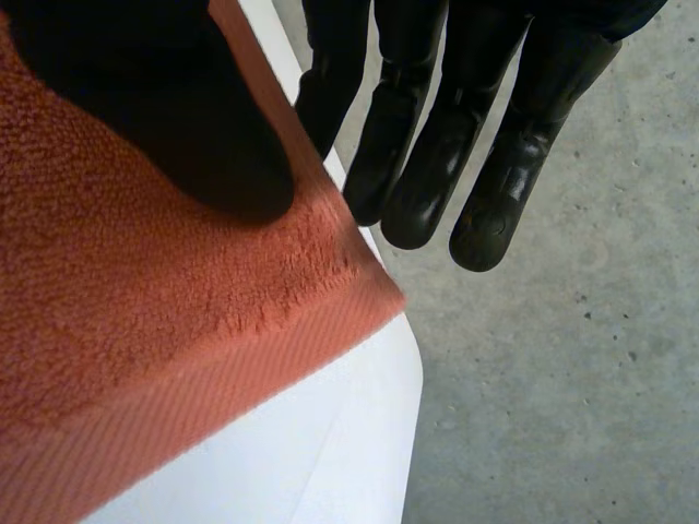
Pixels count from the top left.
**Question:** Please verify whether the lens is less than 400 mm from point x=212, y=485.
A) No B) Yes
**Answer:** B) Yes

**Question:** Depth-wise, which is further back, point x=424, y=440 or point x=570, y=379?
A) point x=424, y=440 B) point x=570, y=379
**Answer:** A) point x=424, y=440

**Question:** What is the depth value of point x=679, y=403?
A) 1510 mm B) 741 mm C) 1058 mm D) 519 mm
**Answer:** D) 519 mm

